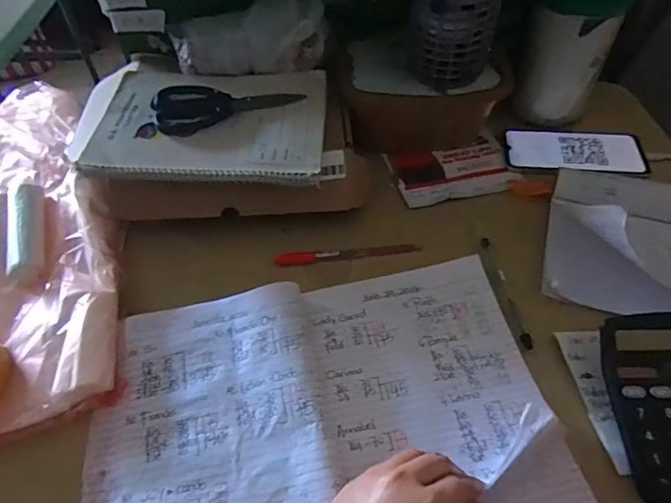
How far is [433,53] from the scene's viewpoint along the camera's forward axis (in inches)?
21.03

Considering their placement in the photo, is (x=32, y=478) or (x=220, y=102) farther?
(x=220, y=102)

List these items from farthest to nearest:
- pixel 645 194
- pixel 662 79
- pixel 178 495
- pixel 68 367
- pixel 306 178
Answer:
pixel 662 79 > pixel 645 194 > pixel 306 178 > pixel 68 367 > pixel 178 495

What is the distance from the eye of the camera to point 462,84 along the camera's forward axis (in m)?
0.55

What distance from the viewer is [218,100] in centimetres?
55.7

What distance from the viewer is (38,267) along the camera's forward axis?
0.49m

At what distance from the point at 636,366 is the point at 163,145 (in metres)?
0.49

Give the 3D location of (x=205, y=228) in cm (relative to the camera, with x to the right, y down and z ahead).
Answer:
(-14.5, -2.6, 54.1)

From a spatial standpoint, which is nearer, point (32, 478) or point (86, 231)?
point (32, 478)

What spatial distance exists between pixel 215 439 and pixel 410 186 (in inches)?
13.87

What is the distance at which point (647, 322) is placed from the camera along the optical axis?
420 mm

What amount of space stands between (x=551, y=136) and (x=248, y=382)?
1.548 ft

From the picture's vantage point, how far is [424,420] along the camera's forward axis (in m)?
0.41

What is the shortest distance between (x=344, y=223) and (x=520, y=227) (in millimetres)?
188

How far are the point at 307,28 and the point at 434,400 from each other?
0.41m

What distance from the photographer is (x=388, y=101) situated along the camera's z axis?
57.6 centimetres

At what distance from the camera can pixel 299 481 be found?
0.36m

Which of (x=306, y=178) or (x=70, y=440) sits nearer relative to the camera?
(x=70, y=440)

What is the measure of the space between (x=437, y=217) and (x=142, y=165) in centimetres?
31.6

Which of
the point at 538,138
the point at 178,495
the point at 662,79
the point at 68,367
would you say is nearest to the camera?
the point at 178,495

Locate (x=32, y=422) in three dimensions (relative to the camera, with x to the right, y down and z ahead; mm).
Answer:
(-246, 139, 388)

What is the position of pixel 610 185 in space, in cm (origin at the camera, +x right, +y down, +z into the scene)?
(29.1, -7.0, 53.4)

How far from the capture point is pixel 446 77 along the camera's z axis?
1.772 feet
